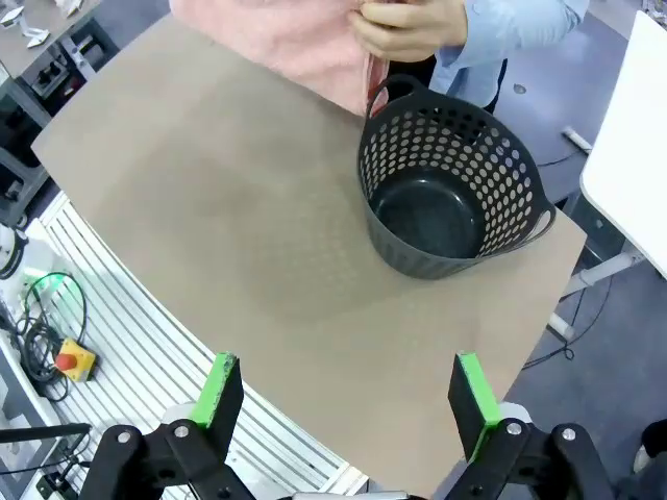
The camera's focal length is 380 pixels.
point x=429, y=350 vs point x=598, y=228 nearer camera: point x=429, y=350
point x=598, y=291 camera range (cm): 141.9
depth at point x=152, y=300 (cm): 76.4
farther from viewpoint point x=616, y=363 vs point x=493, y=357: point x=616, y=363
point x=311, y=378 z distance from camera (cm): 57.0
